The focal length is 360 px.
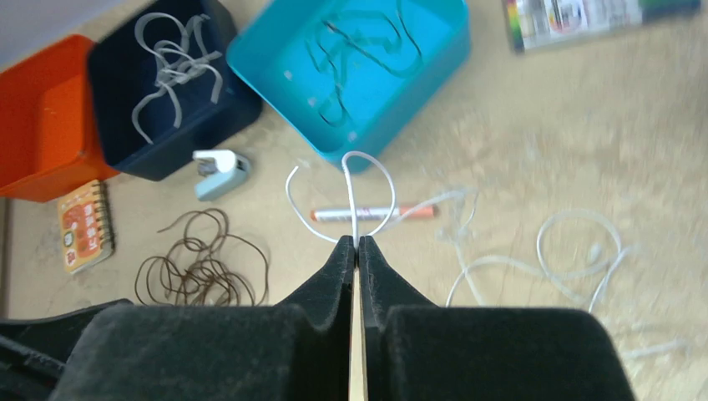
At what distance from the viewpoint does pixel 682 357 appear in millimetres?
260

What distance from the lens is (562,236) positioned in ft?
0.983

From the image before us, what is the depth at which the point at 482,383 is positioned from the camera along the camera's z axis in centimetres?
3.0

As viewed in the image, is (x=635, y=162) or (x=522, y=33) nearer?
(x=635, y=162)

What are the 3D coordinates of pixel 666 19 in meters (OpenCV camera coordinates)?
(0.258, -0.158, 0.303)

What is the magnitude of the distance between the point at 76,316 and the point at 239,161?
0.674 ft

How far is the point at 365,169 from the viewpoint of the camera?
36.7cm

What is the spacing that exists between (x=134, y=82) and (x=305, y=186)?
317 mm

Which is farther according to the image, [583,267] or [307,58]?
[307,58]

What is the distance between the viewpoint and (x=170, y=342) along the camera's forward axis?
3.2cm

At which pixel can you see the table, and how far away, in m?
[576,251], 0.294 m

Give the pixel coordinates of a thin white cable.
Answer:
[351, 196]

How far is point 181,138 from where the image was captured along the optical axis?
0.396m

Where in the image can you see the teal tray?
[401, 125]

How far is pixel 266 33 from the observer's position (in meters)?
0.395

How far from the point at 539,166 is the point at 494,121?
0.058 meters

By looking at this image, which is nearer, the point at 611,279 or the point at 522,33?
the point at 611,279

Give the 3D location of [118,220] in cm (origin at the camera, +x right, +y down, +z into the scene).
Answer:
(-31.3, 1.8, 46.5)

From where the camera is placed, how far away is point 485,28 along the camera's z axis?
0.354m

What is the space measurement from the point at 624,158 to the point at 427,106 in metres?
0.174
